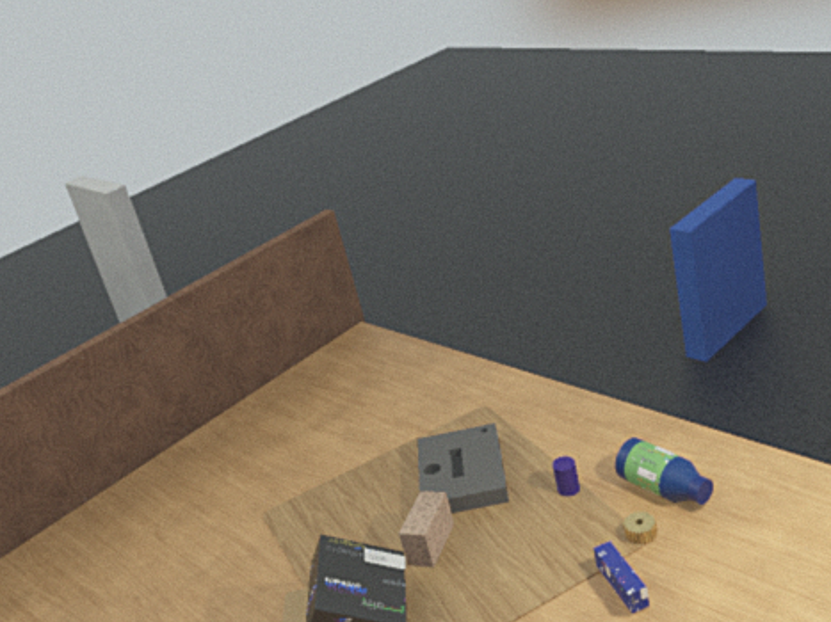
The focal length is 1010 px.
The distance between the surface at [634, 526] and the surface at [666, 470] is 7.6 centimetres.
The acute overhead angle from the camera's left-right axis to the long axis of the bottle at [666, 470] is 51 degrees.
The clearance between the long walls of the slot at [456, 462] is 1.5 centimetres.
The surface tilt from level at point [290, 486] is 1 degree.
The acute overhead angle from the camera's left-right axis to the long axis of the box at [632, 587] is 72 degrees.
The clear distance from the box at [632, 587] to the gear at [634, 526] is 3.1 centimetres.
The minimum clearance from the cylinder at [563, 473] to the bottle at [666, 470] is 4.4 centimetres.
